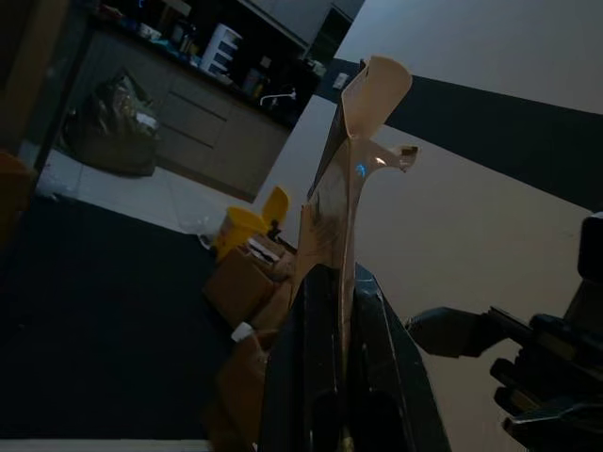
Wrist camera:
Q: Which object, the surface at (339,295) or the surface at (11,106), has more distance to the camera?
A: surface at (11,106)
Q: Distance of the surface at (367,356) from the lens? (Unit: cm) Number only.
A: 7
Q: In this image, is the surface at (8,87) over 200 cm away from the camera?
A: No
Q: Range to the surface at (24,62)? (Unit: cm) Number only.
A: 84
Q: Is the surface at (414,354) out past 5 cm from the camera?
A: Yes
